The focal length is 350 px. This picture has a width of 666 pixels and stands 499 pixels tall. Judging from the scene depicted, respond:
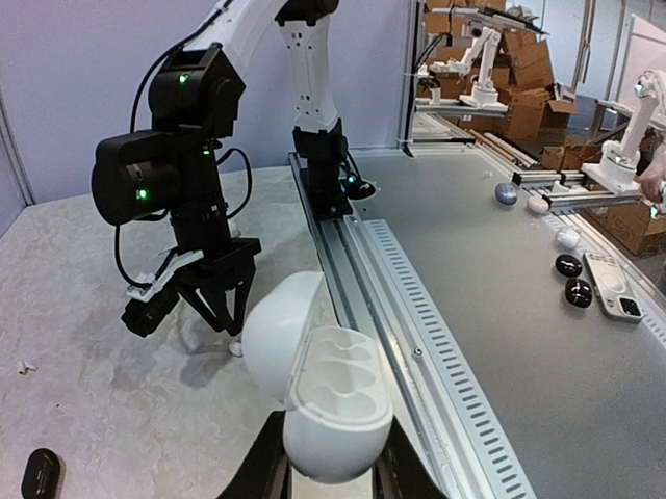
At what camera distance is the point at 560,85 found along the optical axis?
347.1cm

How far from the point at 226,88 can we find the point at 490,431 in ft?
1.352

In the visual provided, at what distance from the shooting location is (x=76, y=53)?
0.574 meters

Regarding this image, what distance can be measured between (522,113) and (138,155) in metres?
4.072

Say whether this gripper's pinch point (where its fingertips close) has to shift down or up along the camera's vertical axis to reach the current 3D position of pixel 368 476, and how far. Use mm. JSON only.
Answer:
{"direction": "down", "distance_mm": 156}

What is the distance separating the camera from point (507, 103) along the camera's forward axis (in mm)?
3296

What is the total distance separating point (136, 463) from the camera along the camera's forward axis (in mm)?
265

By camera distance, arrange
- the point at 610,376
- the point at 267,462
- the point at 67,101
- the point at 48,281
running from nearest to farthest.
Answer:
the point at 267,462 → the point at 610,376 → the point at 48,281 → the point at 67,101

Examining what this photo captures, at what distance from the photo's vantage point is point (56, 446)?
0.258 meters

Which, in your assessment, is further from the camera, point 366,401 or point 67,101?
point 67,101

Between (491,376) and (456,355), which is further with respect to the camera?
(456,355)

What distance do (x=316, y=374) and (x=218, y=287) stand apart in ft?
0.875

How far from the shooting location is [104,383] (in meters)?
0.334

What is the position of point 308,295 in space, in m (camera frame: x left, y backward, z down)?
(0.006, -0.099, 0.014)

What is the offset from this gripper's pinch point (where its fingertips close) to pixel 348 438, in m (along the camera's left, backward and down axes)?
(-0.003, 0.029, -0.014)

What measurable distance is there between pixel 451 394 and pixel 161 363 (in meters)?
0.325

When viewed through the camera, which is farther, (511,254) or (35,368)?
(511,254)

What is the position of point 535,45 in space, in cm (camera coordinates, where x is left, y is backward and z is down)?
(-236.8, -317.3, -230.6)

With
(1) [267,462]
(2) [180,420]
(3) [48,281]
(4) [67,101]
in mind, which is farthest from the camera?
(4) [67,101]

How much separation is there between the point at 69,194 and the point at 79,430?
2.356 feet

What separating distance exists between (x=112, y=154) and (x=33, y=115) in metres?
0.726

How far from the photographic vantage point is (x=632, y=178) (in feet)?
2.290

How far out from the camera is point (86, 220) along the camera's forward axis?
61.4 cm

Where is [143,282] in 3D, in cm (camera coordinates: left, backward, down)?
(16.7, -28.6, 3.3)

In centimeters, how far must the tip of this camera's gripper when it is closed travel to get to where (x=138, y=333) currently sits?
24.2

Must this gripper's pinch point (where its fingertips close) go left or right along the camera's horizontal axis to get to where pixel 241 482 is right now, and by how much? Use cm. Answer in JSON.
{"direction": "left", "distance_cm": 1.8}

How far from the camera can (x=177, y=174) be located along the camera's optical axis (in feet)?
0.919
